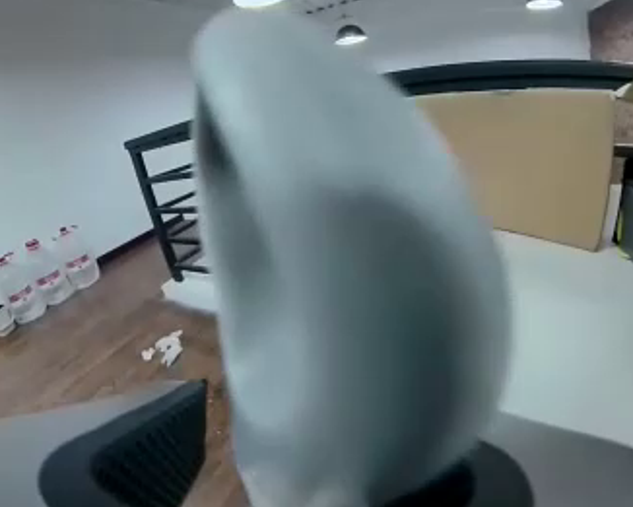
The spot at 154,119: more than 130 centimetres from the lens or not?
yep

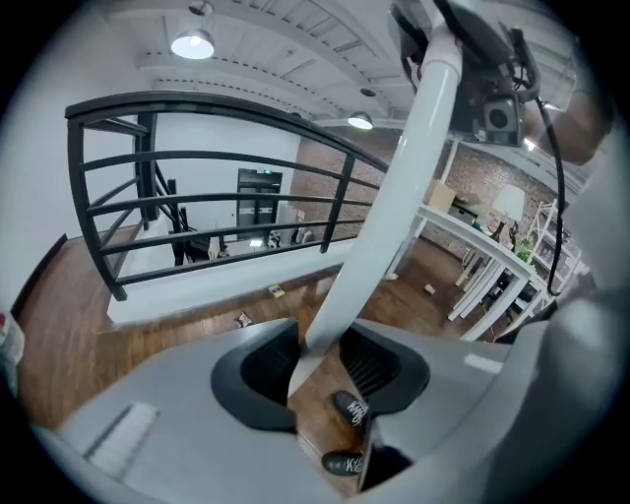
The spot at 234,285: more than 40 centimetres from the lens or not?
yep

